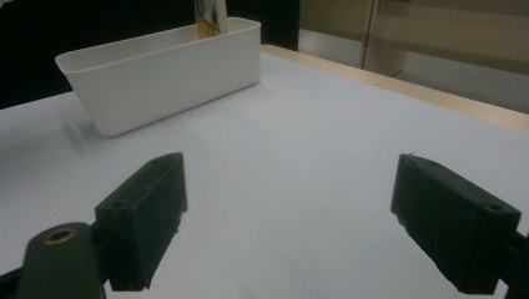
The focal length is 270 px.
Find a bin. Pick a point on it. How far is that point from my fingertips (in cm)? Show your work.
Where the fingertips would meet: pixel (285, 165), depth ≈ 11.2 cm
Bin: pixel (162, 75), depth ≈ 35.6 cm
Forward = object depth - fingertip depth = 35.6 - 11.2 = 24.4 cm
Right of the fingertips ≈ -14.2 cm
Down from the fingertips ≈ -10.4 cm
Straight-line distance = √(forward² + right² + down²) = √(24.4² + (-14.2)² + (-10.4)²) = 30.1 cm
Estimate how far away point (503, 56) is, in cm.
126.3
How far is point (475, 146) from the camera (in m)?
0.302
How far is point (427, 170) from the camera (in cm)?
8.4
